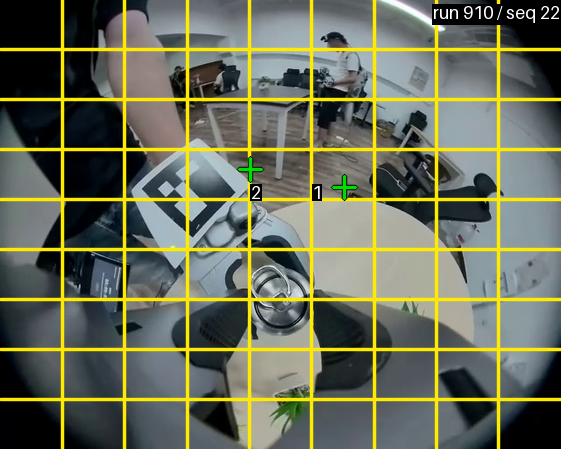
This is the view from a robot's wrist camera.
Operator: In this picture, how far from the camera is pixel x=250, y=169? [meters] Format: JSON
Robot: {"estimate_m": 1.48}
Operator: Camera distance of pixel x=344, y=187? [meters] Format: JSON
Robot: {"estimate_m": 1.43}
